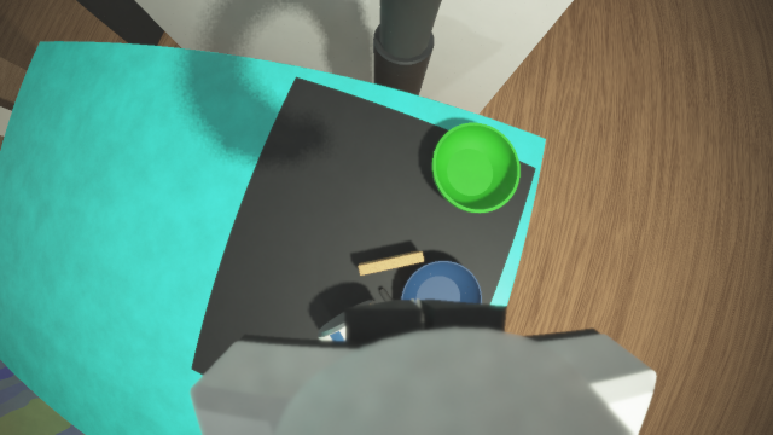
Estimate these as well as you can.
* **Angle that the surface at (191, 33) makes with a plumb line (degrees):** 0
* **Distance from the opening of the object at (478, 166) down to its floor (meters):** 0.04
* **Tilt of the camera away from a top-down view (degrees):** 4
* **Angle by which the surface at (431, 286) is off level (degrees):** 0
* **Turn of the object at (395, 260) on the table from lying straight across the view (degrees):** 12
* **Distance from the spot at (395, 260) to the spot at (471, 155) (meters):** 0.18
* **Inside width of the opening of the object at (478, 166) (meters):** 0.11
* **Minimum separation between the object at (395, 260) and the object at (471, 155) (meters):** 0.07
